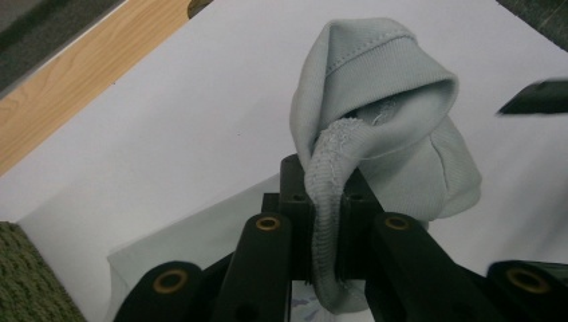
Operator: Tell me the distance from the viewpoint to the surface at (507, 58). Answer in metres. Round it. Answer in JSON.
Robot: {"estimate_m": 0.33}
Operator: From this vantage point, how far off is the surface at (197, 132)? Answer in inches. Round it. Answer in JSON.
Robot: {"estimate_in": 13}
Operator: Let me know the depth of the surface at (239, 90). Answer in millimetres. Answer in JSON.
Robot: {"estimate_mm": 328}
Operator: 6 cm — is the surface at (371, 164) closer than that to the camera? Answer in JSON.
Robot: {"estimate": false}
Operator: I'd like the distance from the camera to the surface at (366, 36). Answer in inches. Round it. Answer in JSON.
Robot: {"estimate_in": 4}
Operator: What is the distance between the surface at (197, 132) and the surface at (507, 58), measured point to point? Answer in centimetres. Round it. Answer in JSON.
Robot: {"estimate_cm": 36}
